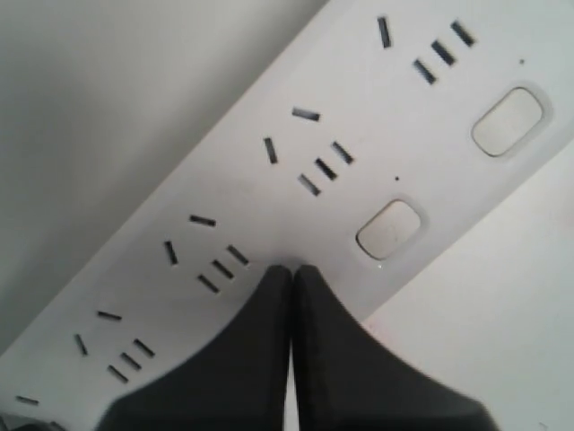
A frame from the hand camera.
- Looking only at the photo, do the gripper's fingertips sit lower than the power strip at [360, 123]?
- Yes.
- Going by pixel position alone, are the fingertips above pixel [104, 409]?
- Yes.
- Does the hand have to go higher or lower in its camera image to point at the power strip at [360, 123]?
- Move the hand up.
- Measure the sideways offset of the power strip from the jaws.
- Approximately 0.018 m right.
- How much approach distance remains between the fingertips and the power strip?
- 0.013 m.
